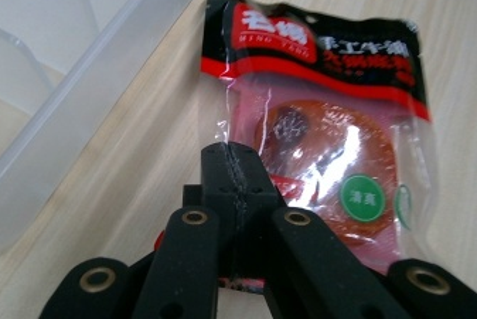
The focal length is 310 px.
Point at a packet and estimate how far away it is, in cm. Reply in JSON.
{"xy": [319, 73], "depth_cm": 13.8}
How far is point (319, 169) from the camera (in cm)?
11.4
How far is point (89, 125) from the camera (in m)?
0.126
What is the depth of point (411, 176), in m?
0.142
